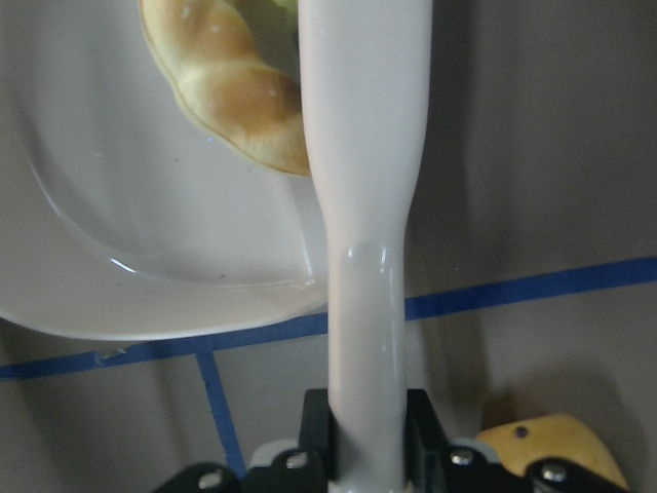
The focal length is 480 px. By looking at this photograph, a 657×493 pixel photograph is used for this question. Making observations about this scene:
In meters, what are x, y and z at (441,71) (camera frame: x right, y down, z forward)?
(0.044, -0.069, 0.186)

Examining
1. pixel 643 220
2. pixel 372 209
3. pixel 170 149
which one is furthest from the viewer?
pixel 170 149

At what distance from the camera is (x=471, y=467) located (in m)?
0.109

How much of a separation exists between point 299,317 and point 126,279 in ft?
0.281

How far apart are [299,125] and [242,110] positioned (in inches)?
0.75

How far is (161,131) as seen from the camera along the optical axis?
218mm

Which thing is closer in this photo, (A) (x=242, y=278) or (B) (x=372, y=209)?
(B) (x=372, y=209)

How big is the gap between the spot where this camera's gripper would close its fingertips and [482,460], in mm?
55

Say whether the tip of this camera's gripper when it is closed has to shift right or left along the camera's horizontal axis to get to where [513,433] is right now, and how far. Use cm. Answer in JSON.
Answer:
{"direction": "right", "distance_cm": 5.4}

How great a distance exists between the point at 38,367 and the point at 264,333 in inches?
5.54

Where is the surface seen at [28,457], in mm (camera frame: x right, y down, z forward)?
(-180, 125, 282)

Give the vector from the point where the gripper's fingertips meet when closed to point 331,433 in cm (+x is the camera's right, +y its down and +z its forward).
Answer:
(-1.2, -0.4, -2.1)

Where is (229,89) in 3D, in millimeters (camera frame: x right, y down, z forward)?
(-33, -52, 155)

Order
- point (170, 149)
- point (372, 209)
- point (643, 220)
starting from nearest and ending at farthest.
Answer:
point (372, 209) < point (643, 220) < point (170, 149)

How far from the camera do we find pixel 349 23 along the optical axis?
140mm

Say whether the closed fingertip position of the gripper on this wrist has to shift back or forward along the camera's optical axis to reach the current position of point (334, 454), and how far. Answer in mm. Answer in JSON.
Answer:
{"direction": "back", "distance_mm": 22}

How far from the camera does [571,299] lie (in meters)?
0.190

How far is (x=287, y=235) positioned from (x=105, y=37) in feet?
0.401

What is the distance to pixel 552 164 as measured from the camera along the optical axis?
0.182m

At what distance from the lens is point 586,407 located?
19.6cm

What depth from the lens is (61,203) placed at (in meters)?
0.237

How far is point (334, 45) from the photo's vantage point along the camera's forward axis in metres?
0.141

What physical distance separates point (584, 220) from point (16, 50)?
0.876ft

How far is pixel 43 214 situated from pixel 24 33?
0.086 metres

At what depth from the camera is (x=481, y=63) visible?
0.182m

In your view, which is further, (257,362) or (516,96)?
(257,362)
